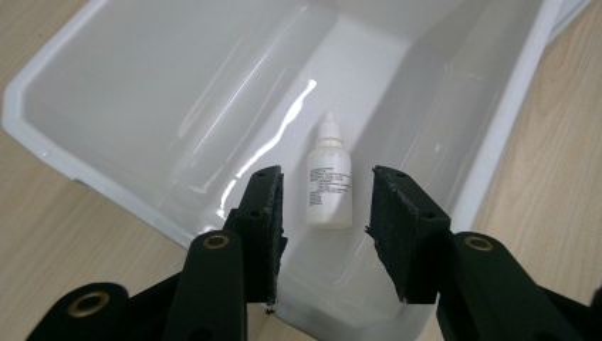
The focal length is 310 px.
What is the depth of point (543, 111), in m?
0.254
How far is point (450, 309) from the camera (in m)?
0.069
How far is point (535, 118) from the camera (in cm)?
25.2
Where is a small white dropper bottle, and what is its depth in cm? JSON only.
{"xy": [328, 186], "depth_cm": 21.4}
